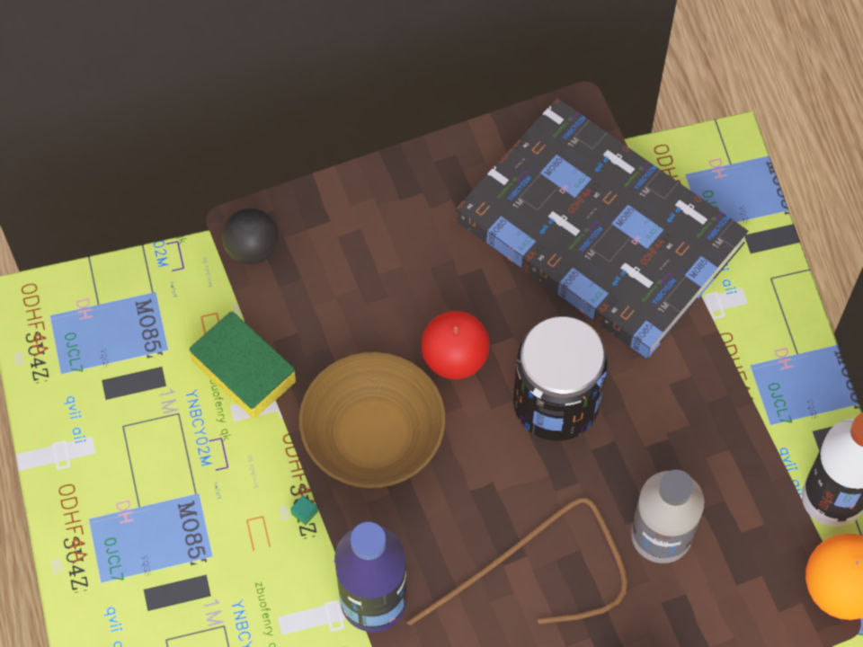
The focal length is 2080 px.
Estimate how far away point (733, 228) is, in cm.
209.9
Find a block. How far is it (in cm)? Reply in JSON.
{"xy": [304, 509], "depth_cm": 198.5}
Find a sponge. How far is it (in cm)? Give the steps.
Position in the image: (243, 364)
Endpoints: (207, 331), (277, 397)
Span in the image = √((277 - 207)² + (397 - 331)²) = 96 px
True span ≈ 9.6 cm
Distance from the camera = focal length × true span / span in the image = 2080 × 9.6 / 96 = 208.0 cm
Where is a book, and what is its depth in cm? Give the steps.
Position in the image: (601, 227)
Endpoints: (504, 155), (699, 296)
Span in the image = √((699 - 504)² + (296 - 155)²) = 241 px
True span ≈ 24.8 cm
Distance from the camera = focal length × true span / span in the image = 2080 × 24.8 / 241 = 214.0 cm
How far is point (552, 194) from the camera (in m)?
2.12
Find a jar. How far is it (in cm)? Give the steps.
Position in the image: (559, 378)
Endpoints: (515, 372), (603, 383)
Span in the image = √((603 - 515)² + (383 - 372)²) = 89 px
True span ≈ 8.3 cm
Distance from the camera = focal length × true span / span in the image = 2080 × 8.3 / 89 = 194.0 cm
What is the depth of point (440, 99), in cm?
251.0
